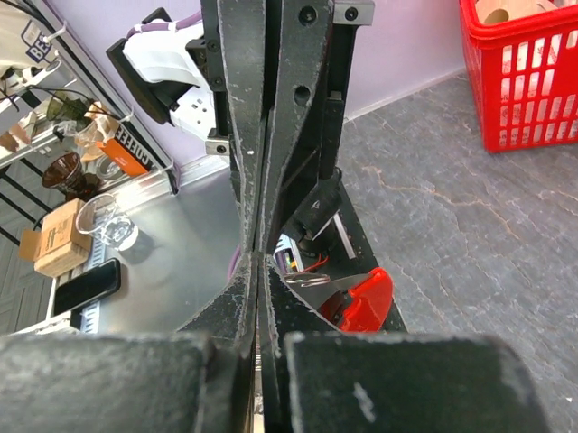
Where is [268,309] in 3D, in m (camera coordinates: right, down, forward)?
(-0.005, 0.022, 0.093)

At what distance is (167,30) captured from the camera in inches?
15.97

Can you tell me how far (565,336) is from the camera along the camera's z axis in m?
0.459

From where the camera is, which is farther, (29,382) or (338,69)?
(338,69)

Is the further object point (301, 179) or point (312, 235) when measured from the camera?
point (312, 235)

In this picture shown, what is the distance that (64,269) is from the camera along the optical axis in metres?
0.758

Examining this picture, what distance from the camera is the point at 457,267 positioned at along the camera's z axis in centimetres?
54.2

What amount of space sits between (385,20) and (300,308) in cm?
72.9

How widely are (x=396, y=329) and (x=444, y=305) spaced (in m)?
0.070

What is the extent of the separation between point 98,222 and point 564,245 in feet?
2.580

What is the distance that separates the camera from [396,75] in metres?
0.790

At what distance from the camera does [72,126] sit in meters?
0.918

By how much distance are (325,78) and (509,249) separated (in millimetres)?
457

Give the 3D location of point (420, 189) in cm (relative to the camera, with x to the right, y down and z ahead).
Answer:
(20.7, -4.2, 63.0)

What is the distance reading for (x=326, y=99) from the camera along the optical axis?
197mm

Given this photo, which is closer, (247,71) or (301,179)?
(247,71)

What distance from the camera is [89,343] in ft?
0.108

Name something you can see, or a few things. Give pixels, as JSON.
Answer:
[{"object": "red tag", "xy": [361, 302]}]
